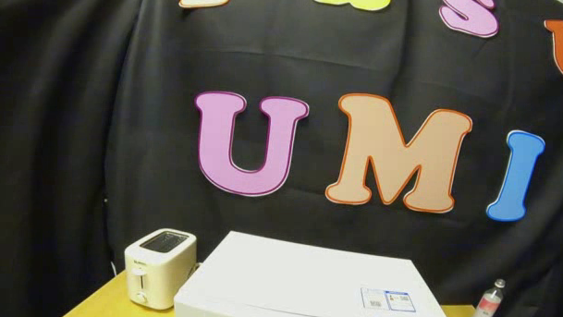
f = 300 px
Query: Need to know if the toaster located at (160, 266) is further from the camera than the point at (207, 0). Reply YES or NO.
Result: NO
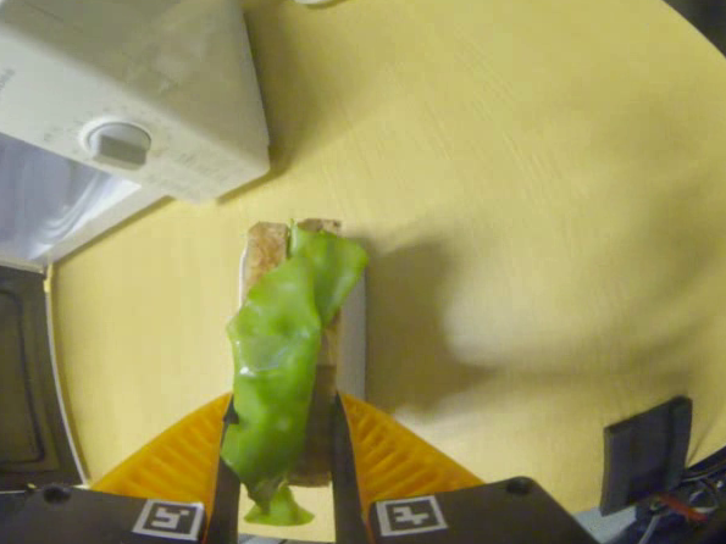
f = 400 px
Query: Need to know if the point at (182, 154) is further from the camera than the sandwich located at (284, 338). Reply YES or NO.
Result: YES
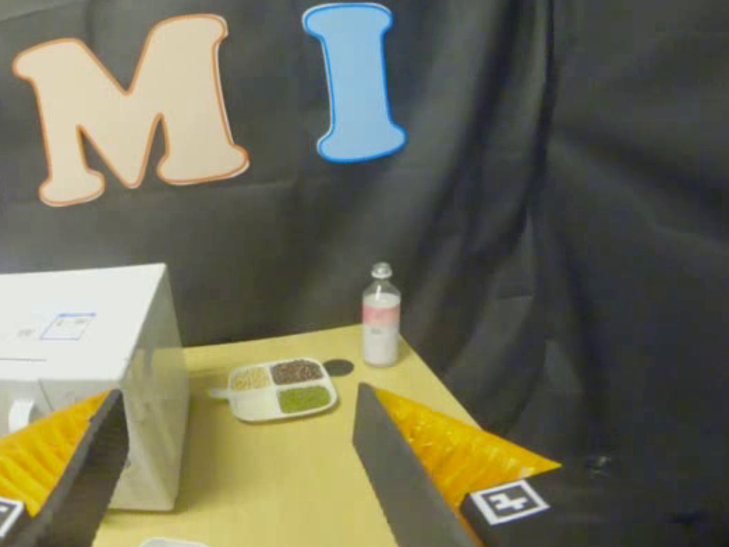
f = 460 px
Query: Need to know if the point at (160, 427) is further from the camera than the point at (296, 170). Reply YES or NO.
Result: NO
